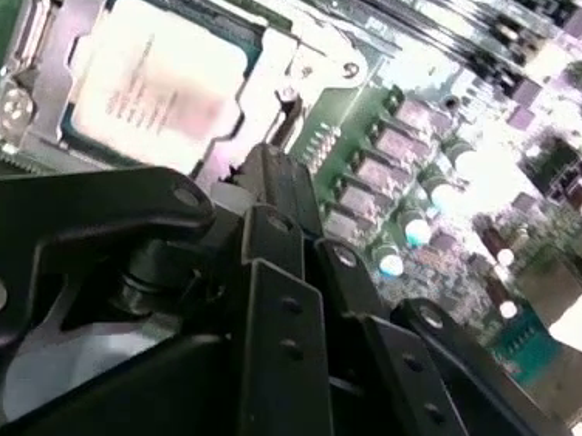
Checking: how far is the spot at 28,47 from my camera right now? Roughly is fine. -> about 16 cm
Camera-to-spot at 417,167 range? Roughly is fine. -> about 20 cm
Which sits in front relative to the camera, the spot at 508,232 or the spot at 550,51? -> the spot at 550,51
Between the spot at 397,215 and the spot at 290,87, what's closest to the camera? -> the spot at 290,87
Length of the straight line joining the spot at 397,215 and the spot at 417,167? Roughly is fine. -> about 2 cm
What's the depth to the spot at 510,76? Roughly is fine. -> about 17 cm
